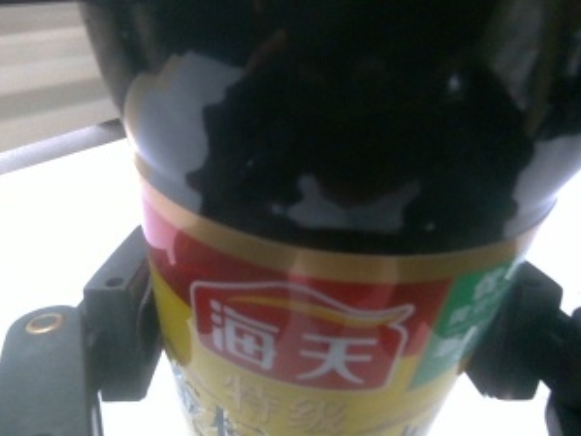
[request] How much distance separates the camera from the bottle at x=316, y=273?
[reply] Roughly 5.0 centimeters.
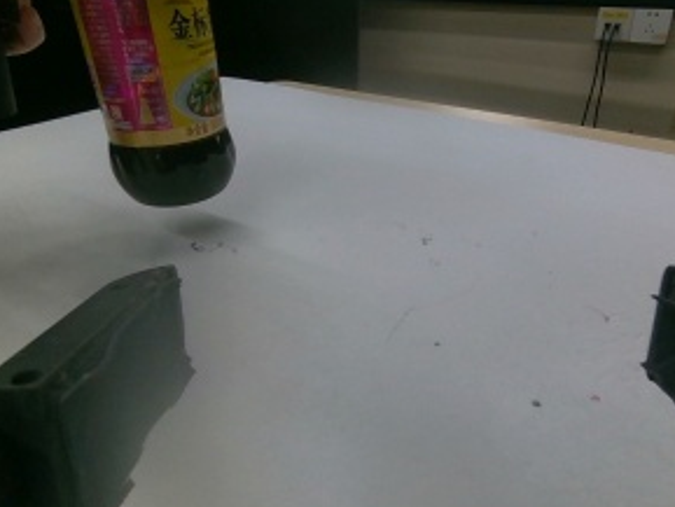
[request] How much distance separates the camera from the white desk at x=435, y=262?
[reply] Roughly 27.0 centimeters.
